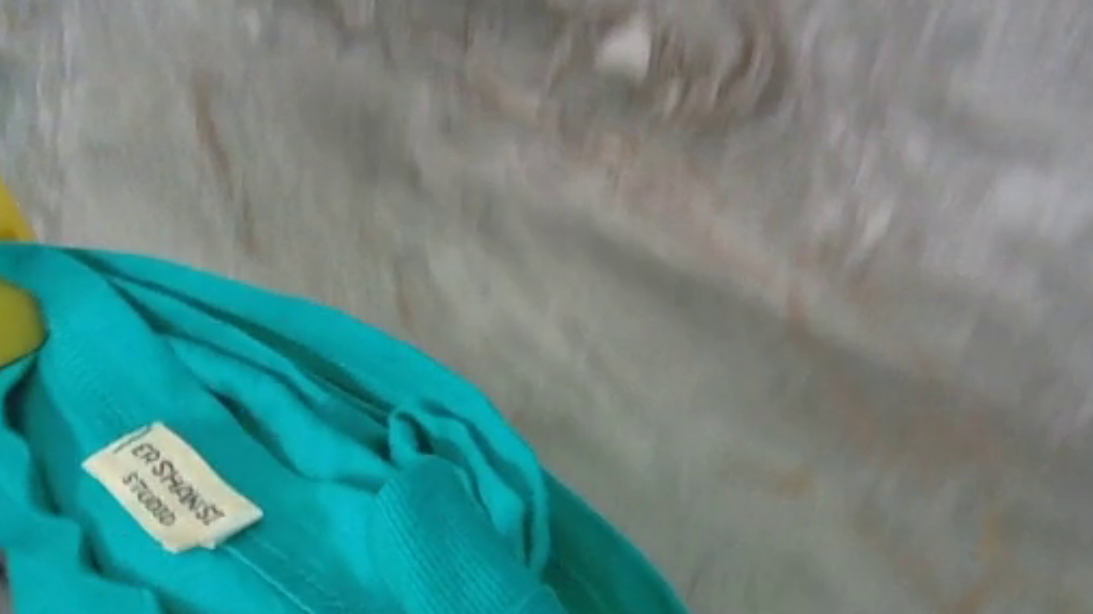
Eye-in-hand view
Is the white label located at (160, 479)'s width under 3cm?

Yes.

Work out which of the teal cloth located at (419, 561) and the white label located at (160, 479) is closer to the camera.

Should be the teal cloth.

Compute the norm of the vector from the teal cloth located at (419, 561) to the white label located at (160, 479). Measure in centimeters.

I'd say 7.9cm.

